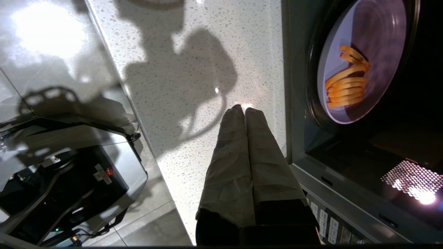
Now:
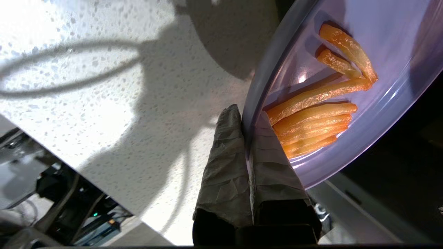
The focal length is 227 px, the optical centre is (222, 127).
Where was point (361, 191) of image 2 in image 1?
[332, 174]
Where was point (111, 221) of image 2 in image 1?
[74, 238]
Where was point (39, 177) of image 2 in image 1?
[11, 177]
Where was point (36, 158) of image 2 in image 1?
[16, 156]
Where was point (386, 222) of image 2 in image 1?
[348, 193]
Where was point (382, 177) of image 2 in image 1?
[345, 166]
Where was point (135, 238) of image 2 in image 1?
out of view
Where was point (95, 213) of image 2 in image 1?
[57, 229]
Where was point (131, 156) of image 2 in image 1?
[176, 128]
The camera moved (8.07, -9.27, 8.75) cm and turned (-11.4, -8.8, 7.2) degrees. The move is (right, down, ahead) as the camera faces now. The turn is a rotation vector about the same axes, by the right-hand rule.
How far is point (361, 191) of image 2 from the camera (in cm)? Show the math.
In image 1: (332, 174)
Lens distortion: small
Without the rotation = (332, 174) rotated by (11.4, 8.8, -7.2) degrees = (379, 113)
Parallax in y = 113 - 191 = -78 px
Pixels from centre = 113 - 127 = -14 px
Depth = (focal length * move down - pixels from centre * move ahead) / parallax = (227 * (-9.27) - (-14) * 8.75) / (-78) = (-2104.29 - (-122.5)) / (-78) = -1981.79 / (-78) = 25.4 cm
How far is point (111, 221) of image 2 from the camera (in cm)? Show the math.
In image 1: (74, 238)
Lens distortion: small
Without the rotation = (74, 238) rotated by (11.4, 8.8, -7.2) degrees = (138, 193)
Parallax in y = 193 - 221 = -28 px
Pixels from centre = 193 - 127 = 66 px
Depth = (focal length * move down - pixels from centre * move ahead) / parallax = (227 * (-9.27) - 66 * 8.75) / (-28) = (-2104.29 - 577.5) / (-28) = -2681.79 / (-28) = 95.8 cm
